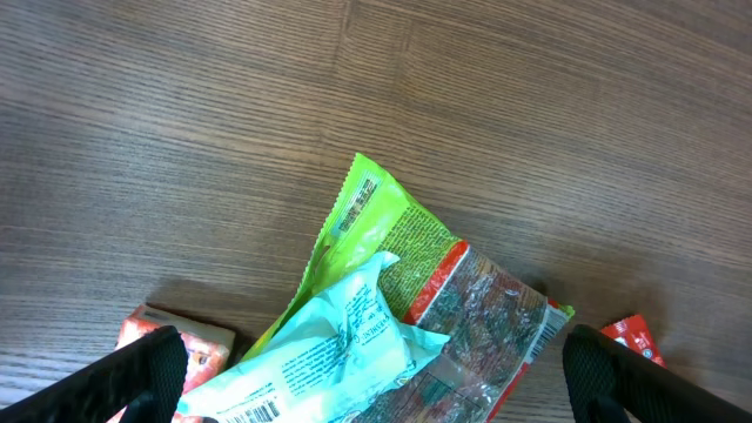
Input: How much should the hand move in the plane perpendicular to the gripper's axis to point right at the pale teal pouch near (x=343, y=354)?
Output: left by 1.5 cm, down by 6.7 cm
Input: fingertips to the green packet near (x=452, y=294), forward component along the tool axis only?
Output: around 10.7 cm
Input: Align with the green packet near (x=452, y=294): left or right?
Output: right
Input: In the direction the fingers point, how far is the pale teal pouch near (x=343, y=354) ahead of the jaws?
Output: around 6.1 cm
